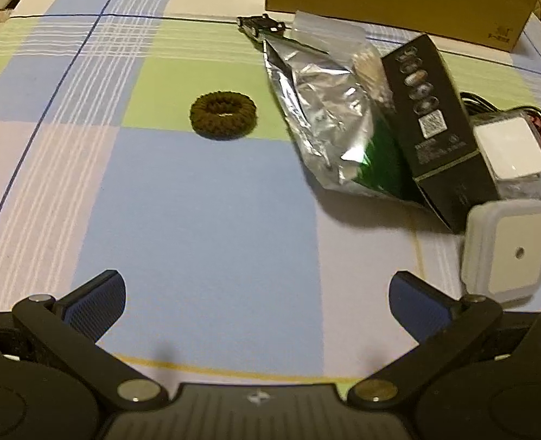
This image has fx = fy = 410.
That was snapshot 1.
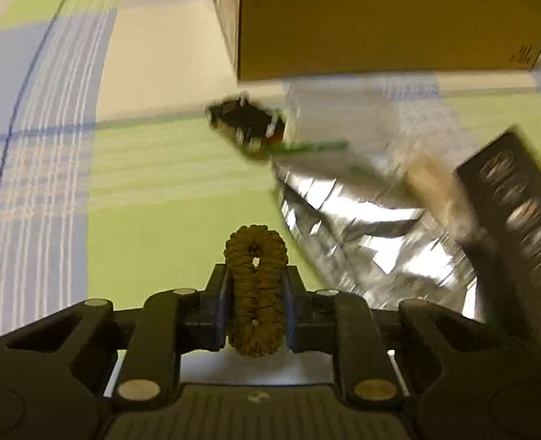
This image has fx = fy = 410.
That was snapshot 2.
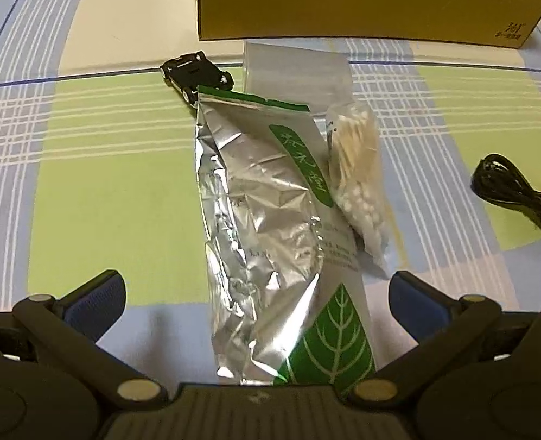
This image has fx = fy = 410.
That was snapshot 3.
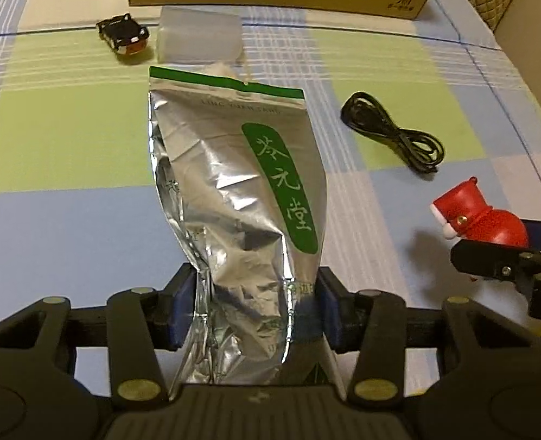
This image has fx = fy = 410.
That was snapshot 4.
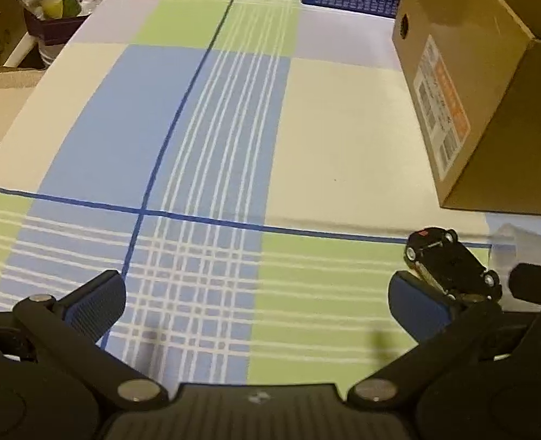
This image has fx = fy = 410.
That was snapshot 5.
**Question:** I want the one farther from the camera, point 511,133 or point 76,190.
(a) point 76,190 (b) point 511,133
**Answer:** a

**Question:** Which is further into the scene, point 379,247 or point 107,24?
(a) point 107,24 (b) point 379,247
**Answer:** a

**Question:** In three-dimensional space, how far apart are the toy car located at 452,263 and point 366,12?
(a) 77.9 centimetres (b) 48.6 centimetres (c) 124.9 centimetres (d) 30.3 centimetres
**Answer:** d

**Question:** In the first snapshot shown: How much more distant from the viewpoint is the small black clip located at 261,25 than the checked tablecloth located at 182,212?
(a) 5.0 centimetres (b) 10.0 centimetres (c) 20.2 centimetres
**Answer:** b

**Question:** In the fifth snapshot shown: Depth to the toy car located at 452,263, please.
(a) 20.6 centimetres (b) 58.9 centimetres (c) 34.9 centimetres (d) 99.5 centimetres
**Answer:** a

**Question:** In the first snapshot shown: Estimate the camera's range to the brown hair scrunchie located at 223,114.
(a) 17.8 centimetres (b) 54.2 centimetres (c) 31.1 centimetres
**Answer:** c

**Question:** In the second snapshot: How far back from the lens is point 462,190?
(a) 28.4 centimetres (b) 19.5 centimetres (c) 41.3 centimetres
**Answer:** b

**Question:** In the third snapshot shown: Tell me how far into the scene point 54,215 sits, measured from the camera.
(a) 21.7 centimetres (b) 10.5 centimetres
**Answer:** a

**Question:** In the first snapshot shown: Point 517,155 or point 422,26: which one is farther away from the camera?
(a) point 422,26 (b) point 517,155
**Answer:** a

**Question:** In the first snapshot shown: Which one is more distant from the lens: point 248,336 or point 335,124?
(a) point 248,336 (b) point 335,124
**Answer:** b

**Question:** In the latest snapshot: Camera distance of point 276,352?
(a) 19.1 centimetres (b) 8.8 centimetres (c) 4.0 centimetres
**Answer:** a

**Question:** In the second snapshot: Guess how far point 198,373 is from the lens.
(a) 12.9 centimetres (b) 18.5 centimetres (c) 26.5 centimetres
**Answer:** b

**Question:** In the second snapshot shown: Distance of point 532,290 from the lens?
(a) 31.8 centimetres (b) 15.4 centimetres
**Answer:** b

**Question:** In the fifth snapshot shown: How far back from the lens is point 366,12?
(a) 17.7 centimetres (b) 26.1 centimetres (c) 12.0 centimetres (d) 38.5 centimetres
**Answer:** d

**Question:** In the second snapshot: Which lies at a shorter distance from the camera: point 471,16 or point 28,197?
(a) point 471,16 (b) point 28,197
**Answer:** b

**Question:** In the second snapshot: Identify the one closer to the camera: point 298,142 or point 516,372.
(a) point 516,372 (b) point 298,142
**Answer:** a

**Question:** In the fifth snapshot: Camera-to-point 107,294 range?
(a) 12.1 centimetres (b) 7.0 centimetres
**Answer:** a

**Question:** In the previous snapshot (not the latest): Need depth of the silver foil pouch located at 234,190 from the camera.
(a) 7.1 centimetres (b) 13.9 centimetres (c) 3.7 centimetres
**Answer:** b

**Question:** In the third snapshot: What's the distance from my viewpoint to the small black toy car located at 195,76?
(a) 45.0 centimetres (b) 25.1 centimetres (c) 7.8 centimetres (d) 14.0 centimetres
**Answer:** b

